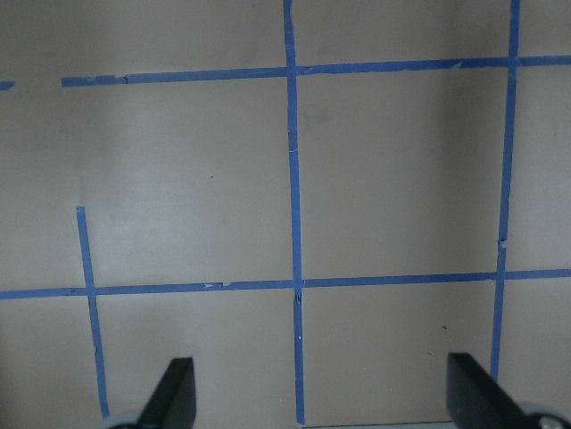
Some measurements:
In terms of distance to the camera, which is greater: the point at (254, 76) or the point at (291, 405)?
the point at (291, 405)

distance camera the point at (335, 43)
43.9cm

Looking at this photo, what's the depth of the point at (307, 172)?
46.3cm

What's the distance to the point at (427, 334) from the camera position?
49.8cm

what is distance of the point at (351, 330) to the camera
49.8cm

